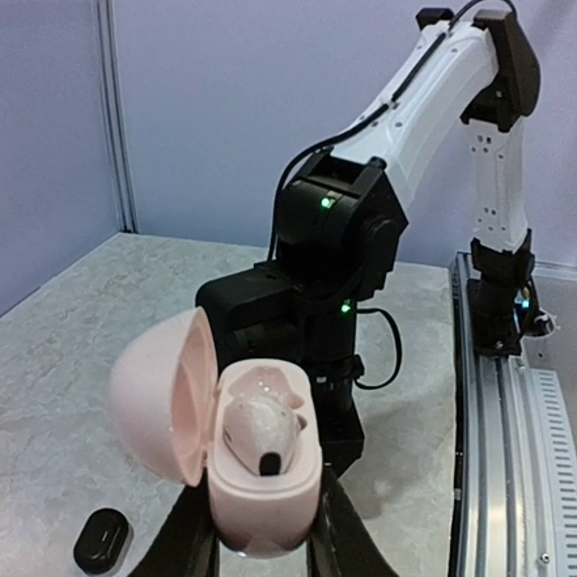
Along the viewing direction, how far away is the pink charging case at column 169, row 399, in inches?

Looks like 2.7 in.

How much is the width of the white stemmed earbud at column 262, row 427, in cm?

1.3 cm

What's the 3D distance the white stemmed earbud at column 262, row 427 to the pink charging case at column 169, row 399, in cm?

Just about 1.6 cm.

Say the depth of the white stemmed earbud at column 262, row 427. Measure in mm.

I'd estimate 70 mm.

